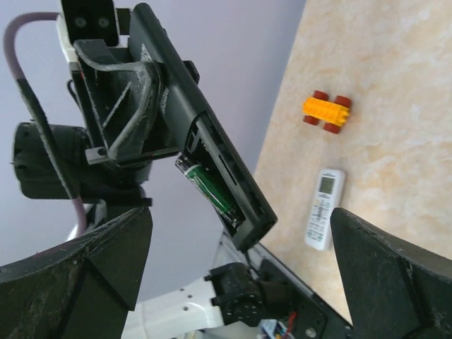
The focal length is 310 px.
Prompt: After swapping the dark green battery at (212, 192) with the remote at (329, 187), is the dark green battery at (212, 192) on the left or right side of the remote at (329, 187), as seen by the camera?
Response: right

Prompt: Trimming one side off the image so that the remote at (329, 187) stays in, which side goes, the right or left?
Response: left

